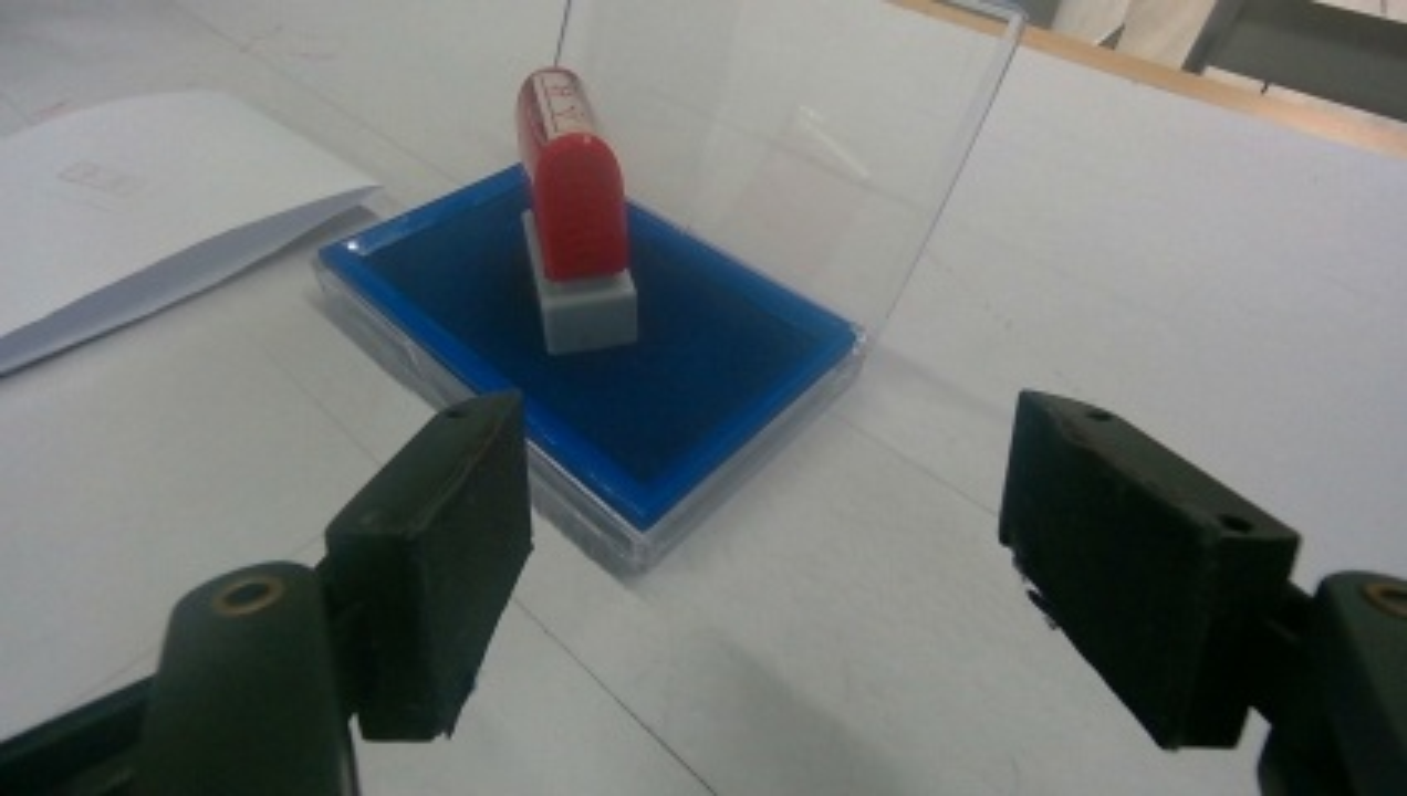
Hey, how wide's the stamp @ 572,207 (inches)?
Approx. 0.9 inches.
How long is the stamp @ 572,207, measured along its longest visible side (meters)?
Approx. 0.068 meters.
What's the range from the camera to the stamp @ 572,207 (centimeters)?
Approx. 15.9 centimeters.
